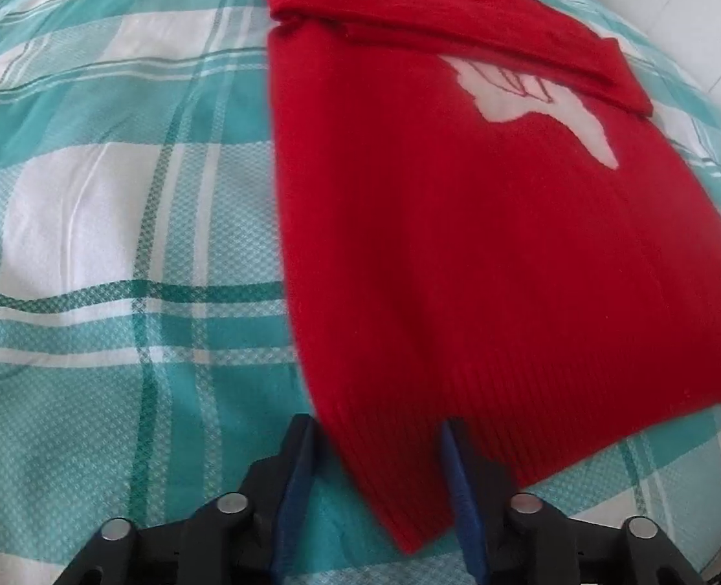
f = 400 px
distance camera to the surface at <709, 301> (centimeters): 17.1
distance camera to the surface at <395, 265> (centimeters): 13.6
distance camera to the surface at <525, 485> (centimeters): 10.9
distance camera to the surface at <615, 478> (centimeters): 11.6
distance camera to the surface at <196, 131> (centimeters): 16.8
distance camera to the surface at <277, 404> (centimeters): 11.0
